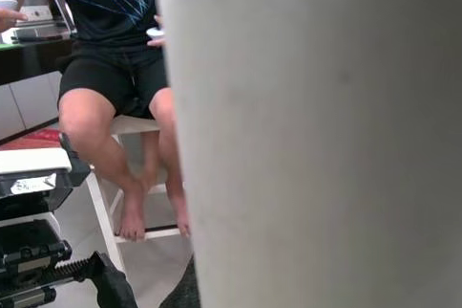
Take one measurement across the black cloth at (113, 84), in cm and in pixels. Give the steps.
Physical size ≈ 15.2 cm
Endpoints: (113, 106), (114, 49)
Apparent size = √((114 − 113)² + (106 − 49)²) = 57 px
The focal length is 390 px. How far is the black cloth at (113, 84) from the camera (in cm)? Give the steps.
Distance = focal length × physical size ÷ apparent size = 390 × 15.2 ÷ 57 = 104.0 cm
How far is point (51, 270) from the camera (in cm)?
26.0
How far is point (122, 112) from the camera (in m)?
1.03
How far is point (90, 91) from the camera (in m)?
0.96
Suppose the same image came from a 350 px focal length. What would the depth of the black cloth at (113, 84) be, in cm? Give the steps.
Distance = focal length × physical size ÷ apparent size = 350 × 15.2 ÷ 57 = 93.3 cm
